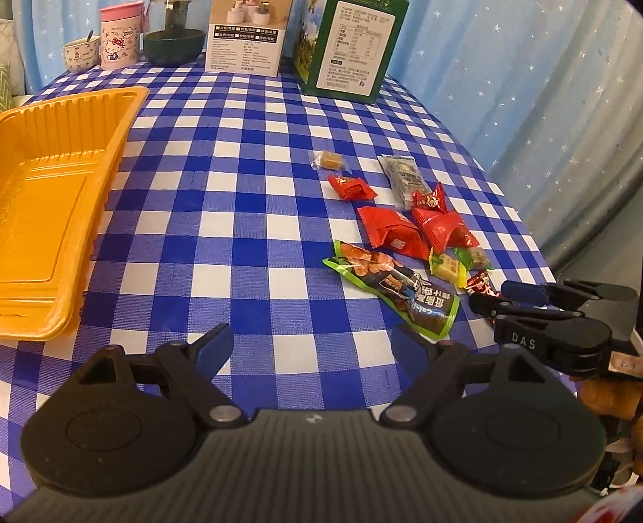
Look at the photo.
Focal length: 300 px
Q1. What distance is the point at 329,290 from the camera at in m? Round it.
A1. 0.22

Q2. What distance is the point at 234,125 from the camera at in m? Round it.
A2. 0.33

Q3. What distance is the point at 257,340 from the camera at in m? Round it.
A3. 0.19

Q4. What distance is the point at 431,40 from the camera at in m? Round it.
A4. 0.59

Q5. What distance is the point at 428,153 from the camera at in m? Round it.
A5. 0.40

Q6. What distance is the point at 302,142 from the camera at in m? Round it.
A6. 0.34

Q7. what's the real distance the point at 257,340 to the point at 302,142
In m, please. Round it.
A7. 0.24

